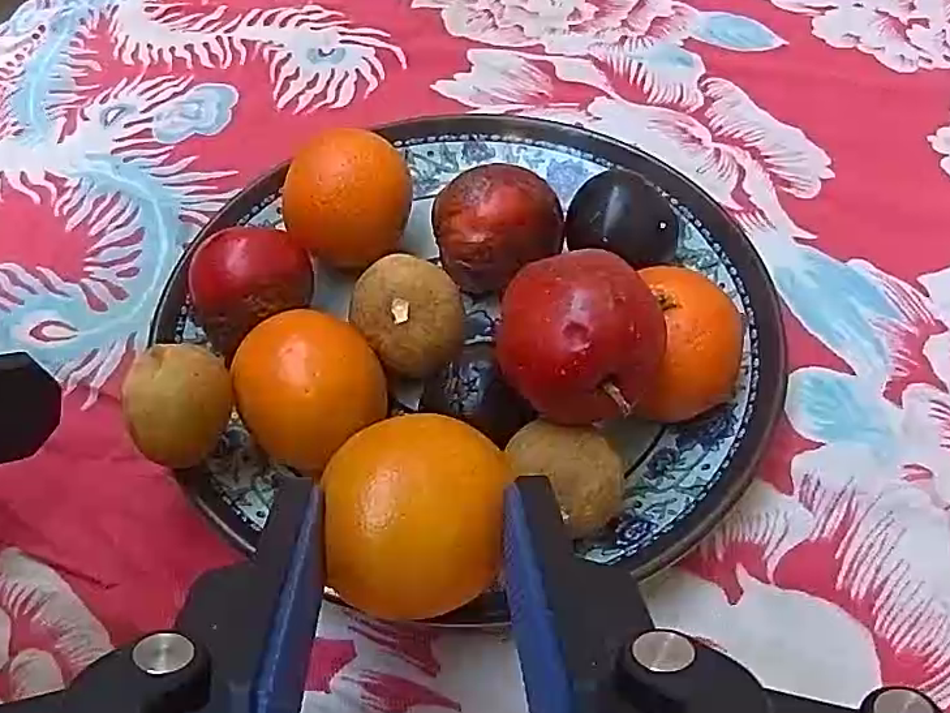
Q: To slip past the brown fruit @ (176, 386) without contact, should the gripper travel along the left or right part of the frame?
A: right
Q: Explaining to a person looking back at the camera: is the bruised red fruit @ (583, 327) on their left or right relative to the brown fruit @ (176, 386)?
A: left
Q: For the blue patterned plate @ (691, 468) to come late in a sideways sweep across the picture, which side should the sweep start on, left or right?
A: left
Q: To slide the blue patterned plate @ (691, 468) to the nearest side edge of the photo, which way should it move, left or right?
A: right
